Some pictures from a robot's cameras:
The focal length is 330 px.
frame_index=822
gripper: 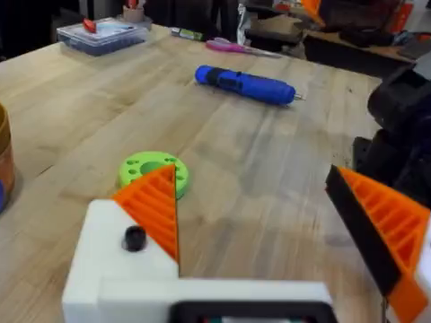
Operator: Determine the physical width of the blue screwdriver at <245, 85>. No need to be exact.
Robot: 44 millimeters
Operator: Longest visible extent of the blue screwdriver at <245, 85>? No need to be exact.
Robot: 207 millimeters
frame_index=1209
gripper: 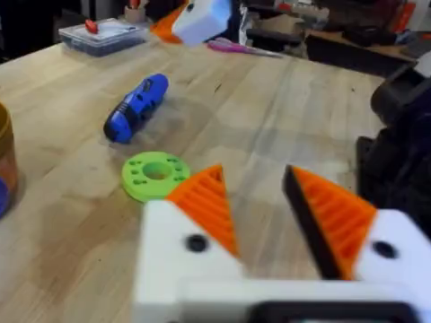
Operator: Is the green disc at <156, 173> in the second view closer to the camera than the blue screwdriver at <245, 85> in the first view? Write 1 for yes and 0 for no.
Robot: 1
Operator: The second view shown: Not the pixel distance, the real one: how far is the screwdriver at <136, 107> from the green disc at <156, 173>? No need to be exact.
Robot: 134 millimeters
